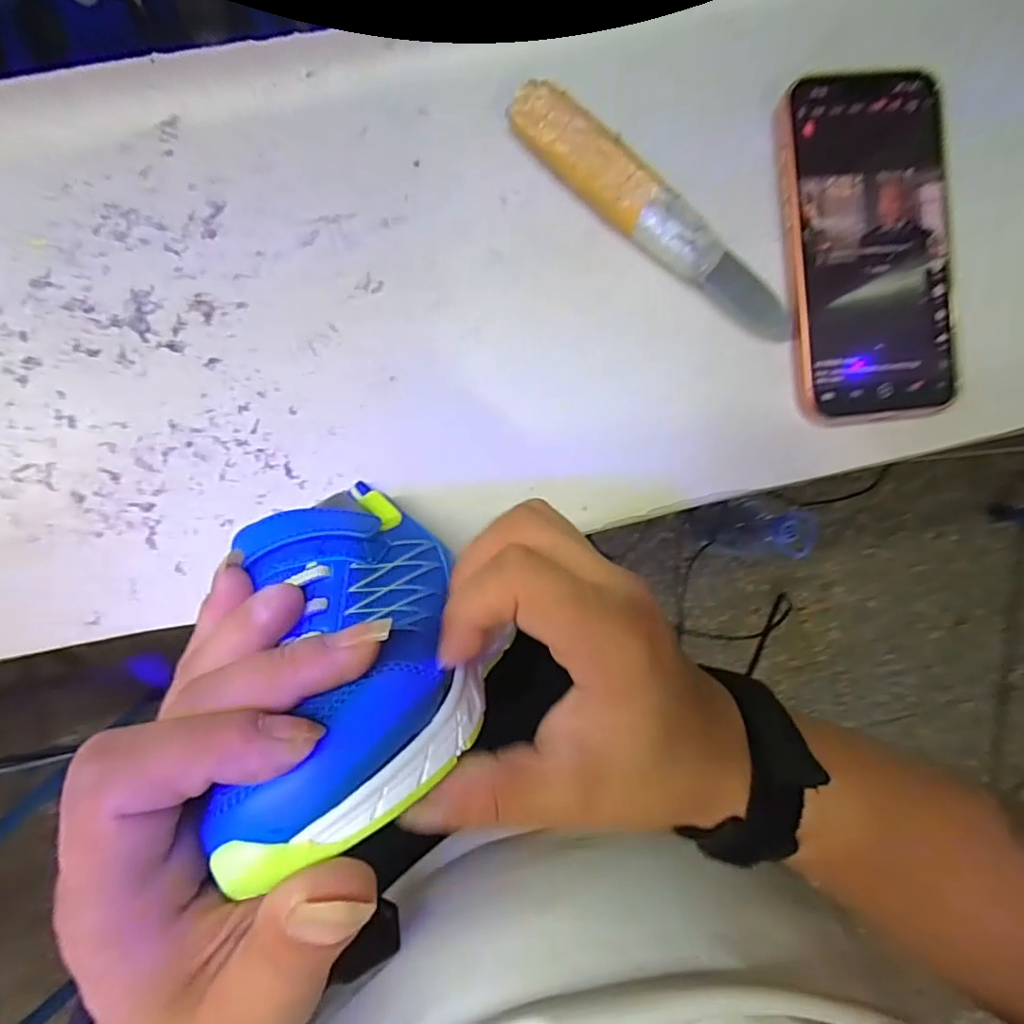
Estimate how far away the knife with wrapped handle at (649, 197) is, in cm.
26.4
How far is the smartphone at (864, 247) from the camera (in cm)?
27.4
